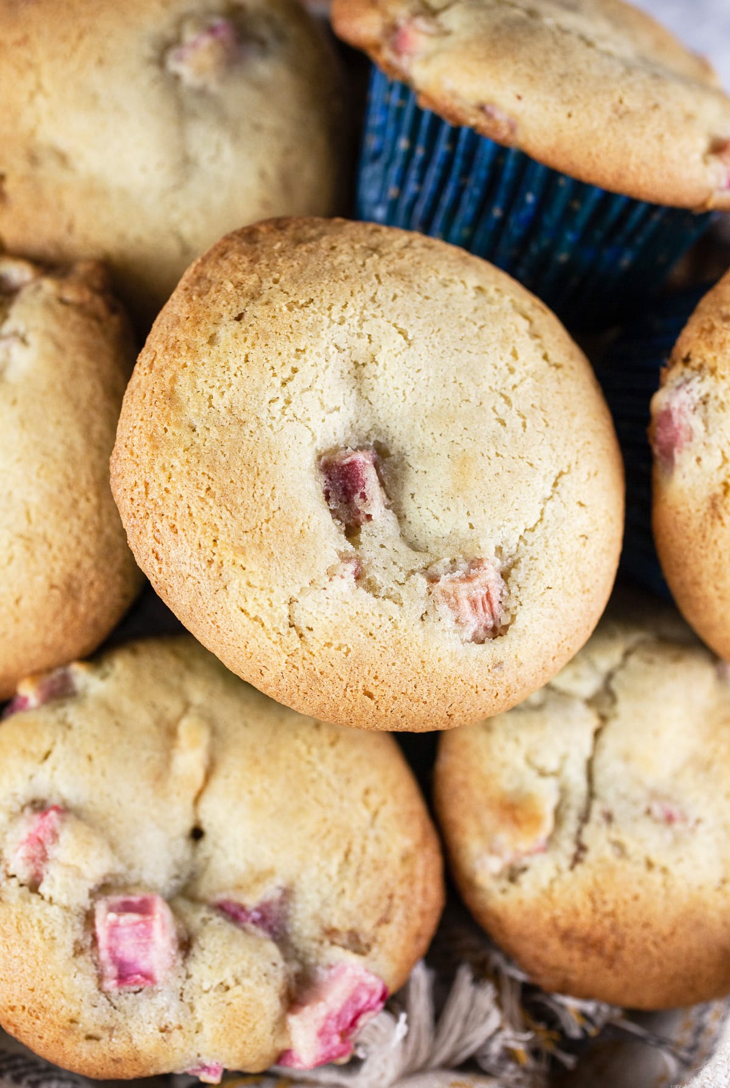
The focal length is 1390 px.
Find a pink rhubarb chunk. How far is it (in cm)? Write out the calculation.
Location: (333, 1016)
Edge pixels: (288, 1065), (370, 973)
Span in pixels = √((370 - 288)² + (1065 - 973)²) = 123 px
True span ≈ 1.9 cm
Depth = focal length × true span / span in pixels = 1390 × 1.9 / 123 = 21.5 cm
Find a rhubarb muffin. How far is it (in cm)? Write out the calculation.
Location: (370, 472)
Edge pixels: (187, 276), (552, 673)
Span in pixels = √((552 - 187)² + (673 - 276)²) = 539 px
True span ≈ 7.7 cm
Depth = focal length × true span / span in pixels = 1390 × 7.7 / 539 = 19.9 cm
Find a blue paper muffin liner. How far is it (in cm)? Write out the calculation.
Location: (516, 211)
Edge pixels: (363, 140), (660, 279)
Span in pixels = √((660 - 363)² + (279 - 140)²) = 328 px
True span ≈ 5.7 cm
Depth = focal length × true span / span in pixels = 1390 × 5.7 / 328 = 24.2 cm
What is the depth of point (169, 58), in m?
0.238
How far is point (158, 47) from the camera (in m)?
0.238
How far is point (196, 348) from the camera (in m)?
0.195
